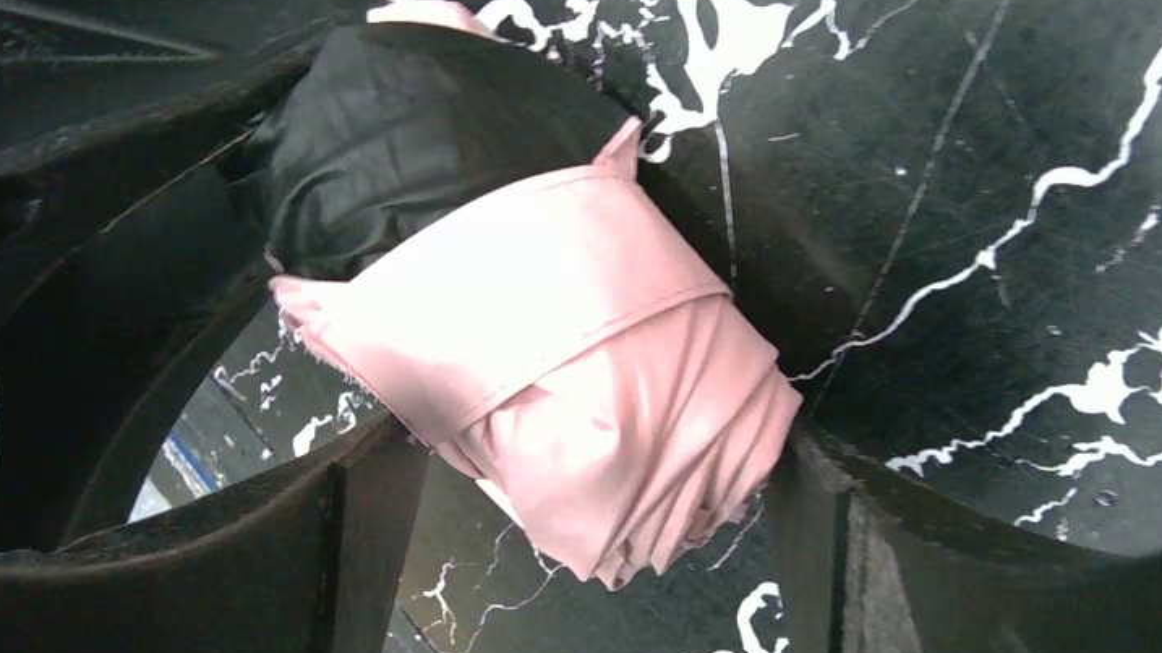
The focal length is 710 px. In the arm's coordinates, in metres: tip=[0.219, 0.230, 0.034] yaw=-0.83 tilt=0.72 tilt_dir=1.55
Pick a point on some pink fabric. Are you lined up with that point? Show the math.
Pink fabric: pixel (546, 334)
Spot straight below the gripper: (589, 415)
Error right in the picture ≈ 0.012 m (as if seen from straight overhead; perspective puts the point's pixel left of the landing spot)
Error up in the picture ≈ 0.032 m
Picture right, in the arm's axes = (cos(yaw), sin(yaw)) = (cos(-0.83), sin(-0.83)) = (0.675, -0.738)
Picture up, in the arm's axes = (-sin(yaw), cos(yaw)) = (0.738, 0.675)
Move = error right × picture right + error up × picture up = 0.012 × (0.675, -0.738) + 0.032 × (0.738, 0.675) = (0.032, 0.013) m
Goal = tip + move = (0.219, 0.230) + (0.032, 0.013) = (0.251, 0.243) m
Distance to move = √(0.032² + 0.013²) = 0.035 m
Lined up (within 0.02 m)? 0.035 ≥ 0.02, so no
